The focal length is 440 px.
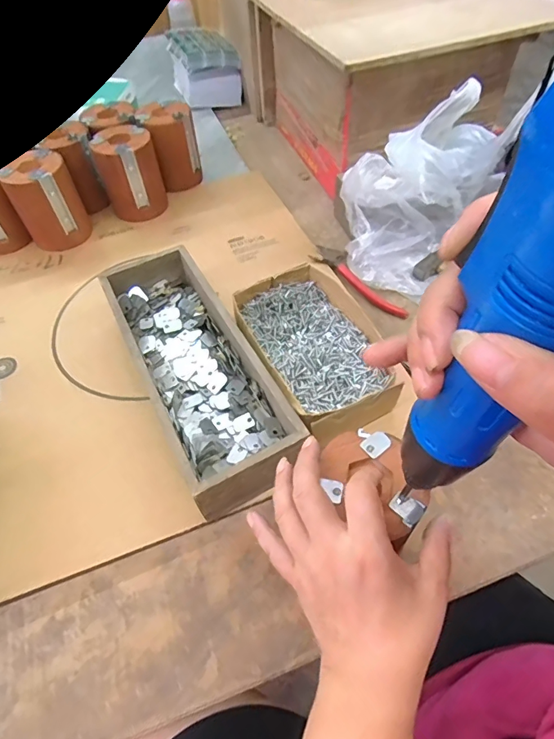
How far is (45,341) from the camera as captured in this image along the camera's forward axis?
19.51 inches

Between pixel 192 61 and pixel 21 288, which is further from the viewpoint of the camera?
pixel 192 61

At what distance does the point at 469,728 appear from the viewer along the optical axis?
0.26 m

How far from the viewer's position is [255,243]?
589mm

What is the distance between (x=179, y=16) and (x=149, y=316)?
34.68 inches

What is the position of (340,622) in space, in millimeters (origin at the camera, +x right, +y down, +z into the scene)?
(34, 137, 236)

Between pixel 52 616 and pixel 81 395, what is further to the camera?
pixel 81 395

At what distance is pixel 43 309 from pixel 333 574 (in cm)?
46.2

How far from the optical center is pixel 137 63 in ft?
3.07

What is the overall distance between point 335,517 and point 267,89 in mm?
757

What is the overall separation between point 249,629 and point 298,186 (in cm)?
59.3

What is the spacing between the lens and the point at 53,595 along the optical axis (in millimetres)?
352

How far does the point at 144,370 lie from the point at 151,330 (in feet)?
0.28

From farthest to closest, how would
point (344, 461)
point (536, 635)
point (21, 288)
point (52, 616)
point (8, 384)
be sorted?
point (21, 288), point (8, 384), point (536, 635), point (52, 616), point (344, 461)

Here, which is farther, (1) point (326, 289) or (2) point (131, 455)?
(1) point (326, 289)

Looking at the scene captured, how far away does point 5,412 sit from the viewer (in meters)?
0.44

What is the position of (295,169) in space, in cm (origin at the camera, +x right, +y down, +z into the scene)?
(3.0, -32.3, 70.6)

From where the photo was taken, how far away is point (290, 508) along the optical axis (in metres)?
0.27

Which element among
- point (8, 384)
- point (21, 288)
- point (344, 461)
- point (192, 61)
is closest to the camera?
point (344, 461)

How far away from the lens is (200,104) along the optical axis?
0.82 metres

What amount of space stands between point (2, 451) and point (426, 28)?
636mm

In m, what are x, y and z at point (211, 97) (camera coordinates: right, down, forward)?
(-0.122, -0.505, 0.811)

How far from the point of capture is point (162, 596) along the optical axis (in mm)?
346
